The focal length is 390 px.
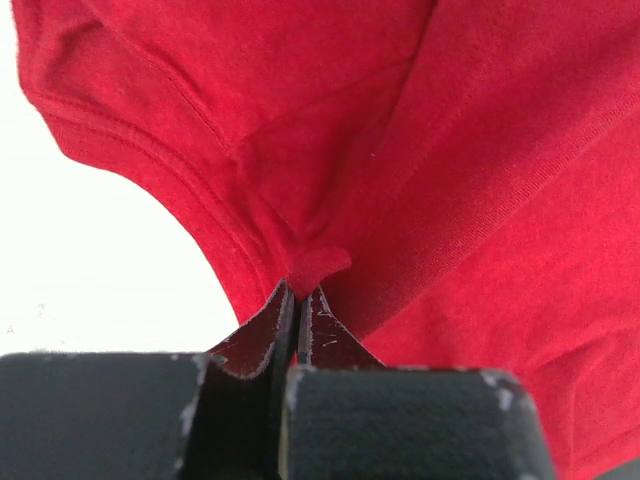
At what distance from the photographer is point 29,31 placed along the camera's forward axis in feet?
0.49

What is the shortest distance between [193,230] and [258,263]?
0.115 ft

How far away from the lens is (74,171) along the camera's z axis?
17.7 centimetres

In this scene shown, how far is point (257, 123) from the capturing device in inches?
6.49

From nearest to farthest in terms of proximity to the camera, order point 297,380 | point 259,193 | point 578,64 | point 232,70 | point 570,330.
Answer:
point 297,380
point 578,64
point 232,70
point 259,193
point 570,330

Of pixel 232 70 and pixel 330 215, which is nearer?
pixel 232 70

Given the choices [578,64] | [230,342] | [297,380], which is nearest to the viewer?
[297,380]

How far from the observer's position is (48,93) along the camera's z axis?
0.16 metres

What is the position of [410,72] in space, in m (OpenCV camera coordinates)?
(0.038, -0.069, 0.159)

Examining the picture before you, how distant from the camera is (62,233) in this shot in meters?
0.19

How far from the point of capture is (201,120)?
16.5 centimetres

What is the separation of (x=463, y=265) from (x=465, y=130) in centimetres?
8.3

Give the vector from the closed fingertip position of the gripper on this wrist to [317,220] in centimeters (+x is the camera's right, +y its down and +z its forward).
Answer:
(0.5, -2.8, 3.5)

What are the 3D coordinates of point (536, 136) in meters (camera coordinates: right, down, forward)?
(0.074, -0.036, 0.132)

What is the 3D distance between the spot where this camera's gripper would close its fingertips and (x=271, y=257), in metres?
0.05

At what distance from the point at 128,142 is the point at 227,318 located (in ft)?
0.35

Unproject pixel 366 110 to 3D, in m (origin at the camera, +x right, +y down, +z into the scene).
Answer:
(0.020, -0.056, 0.167)

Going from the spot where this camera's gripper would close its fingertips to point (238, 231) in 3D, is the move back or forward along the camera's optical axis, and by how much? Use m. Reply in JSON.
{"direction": "forward", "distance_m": 0.038}

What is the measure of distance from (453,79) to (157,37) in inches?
4.45

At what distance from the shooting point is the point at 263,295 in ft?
0.68

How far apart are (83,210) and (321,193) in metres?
0.11

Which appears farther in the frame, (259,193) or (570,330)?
(570,330)

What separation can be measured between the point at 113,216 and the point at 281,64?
108mm

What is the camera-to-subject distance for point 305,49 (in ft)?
0.50

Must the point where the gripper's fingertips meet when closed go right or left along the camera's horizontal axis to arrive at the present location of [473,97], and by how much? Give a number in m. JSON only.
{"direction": "right", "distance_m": 0.063}

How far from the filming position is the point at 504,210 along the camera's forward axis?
0.452 ft

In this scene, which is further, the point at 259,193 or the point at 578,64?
the point at 259,193
